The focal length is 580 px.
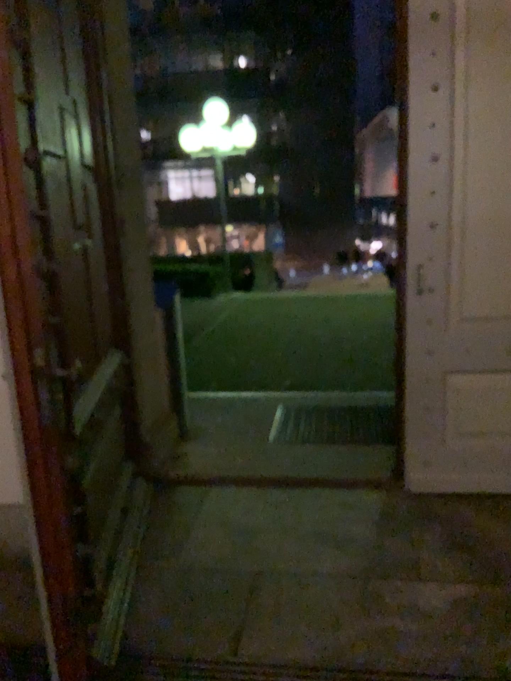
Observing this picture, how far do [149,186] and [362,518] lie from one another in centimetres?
225

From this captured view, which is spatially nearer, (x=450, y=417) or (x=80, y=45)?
(x=80, y=45)

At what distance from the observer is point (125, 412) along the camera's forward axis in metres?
3.21

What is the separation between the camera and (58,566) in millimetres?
1743

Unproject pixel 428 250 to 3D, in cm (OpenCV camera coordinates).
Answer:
(83, -40, 277)

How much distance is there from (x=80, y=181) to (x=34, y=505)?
43.5 inches

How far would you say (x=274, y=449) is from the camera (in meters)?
3.60

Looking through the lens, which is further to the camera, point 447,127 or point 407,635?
point 447,127

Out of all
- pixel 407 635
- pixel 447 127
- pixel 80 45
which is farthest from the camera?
pixel 447 127

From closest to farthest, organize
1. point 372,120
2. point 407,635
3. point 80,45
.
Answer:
point 407,635, point 80,45, point 372,120

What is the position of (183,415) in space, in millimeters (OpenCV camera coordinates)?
(-531, 616, 4340)

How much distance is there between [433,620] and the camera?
210 centimetres

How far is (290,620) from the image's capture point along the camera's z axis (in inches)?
83.7

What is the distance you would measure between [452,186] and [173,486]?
2104 mm

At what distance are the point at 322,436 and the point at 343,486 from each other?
2.24ft

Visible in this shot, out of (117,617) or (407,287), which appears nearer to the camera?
(117,617)

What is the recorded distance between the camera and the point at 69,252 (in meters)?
1.94

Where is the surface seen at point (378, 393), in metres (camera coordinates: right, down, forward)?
(0.96, 0.47, 4.50)

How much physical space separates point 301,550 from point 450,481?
93cm

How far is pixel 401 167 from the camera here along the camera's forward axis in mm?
2736

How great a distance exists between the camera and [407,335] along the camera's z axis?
2.89 metres

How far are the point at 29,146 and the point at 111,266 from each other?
46.6 inches

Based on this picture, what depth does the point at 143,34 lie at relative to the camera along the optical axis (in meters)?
3.26
